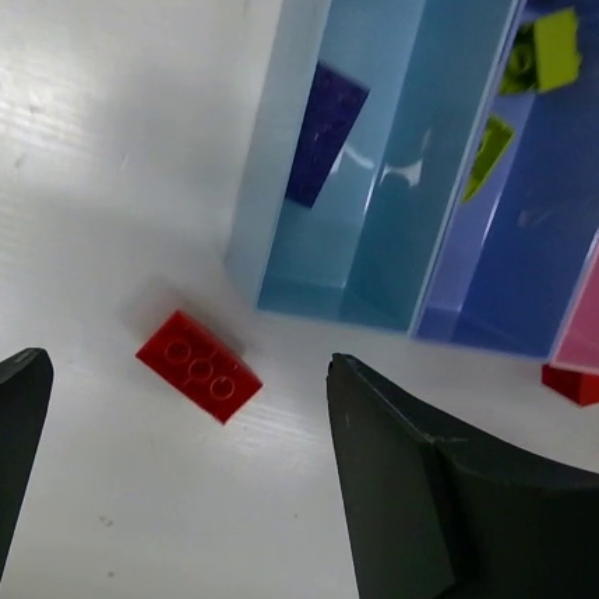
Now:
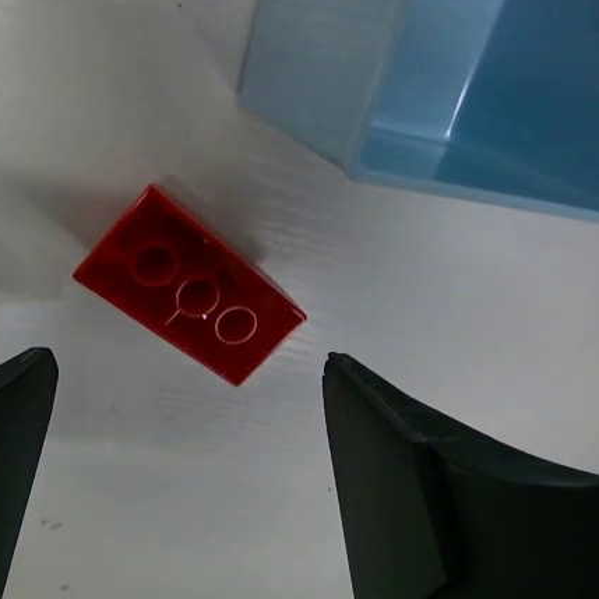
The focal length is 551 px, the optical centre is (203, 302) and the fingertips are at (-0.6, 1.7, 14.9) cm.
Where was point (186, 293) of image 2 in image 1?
[194, 368]
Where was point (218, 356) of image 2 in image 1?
[212, 405]
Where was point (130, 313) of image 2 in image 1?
[164, 377]
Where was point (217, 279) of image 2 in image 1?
[211, 361]
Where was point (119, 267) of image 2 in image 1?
[158, 352]
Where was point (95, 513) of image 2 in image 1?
[133, 515]
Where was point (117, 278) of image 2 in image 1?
[157, 357]
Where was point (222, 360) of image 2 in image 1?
[214, 408]
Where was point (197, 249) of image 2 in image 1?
[201, 345]
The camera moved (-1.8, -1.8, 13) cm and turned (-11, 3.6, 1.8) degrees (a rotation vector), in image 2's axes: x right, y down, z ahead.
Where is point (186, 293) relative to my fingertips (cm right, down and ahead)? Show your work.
Same point in image 1: (194, 368)
Lens distortion: small
With the camera's turn undone = (194, 368) rotated by (11, -3.6, -1.8) degrees = (160, 263)
Parallax in y = 263 − 293 = -30 px
Pixels from centre = 263 − 302 = -39 px
Depth = (focal length × move down − pixels from centre × move ahead) ÷ parallax = (551 × (-1.8) − (-39) × 13) ÷ (-30) = (-991.8 − (-507)) ÷ (-30) = -484.8 ÷ (-30) = 16.2 cm
Right of the camera = (x − centre x) × depth ÷ focal length = (186 − 203) × 16.2 ÷ 551 = -0.5 cm
Down from the camera = (y − centre y) × depth ÷ focal length = (293 − 302) × 16.2 ÷ 551 = -0.3 cm
Offset = (right, down, depth) − fingertips = (-0.5, -0.3, 16.2) − (-0.6, 1.7, 14.9) = (0.1, -2.0, 1.3) cm
Between the fingers? no
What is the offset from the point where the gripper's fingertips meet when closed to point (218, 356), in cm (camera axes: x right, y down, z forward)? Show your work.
Same point in image 1: (212, 405)
Lens distortion: small
With the camera's turn undone = (212, 405) rotated by (11, -3.6, -1.8) degrees = (179, 298)
Parallax in y = 298 − 356 = -58 px
Pixels from centre = 298 − 302 = -4 px
Depth = (focal length × move down − pixels from centre × move ahead) ÷ parallax = (551 × (-1.8) − (-4) × 13) ÷ (-58) = (-991.8 − (-52)) ÷ (-58) = -939.8 ÷ (-58) = 16.2 cm
Right of the camera = (x − centre x) × depth ÷ focal length = (218 − 203) × 16.2 ÷ 551 = 0.4 cm
Down from the camera = (y − centre y) × depth ÷ focal length = (356 − 302) × 16.2 ÷ 551 = 1.6 cm
Offset = (right, down, depth) − fingertips = (0.4, 1.6, 16.2) − (-0.6, 1.7, 14.9) = (1.0, -0.1, 1.3) cm
Between the fingers? maybe
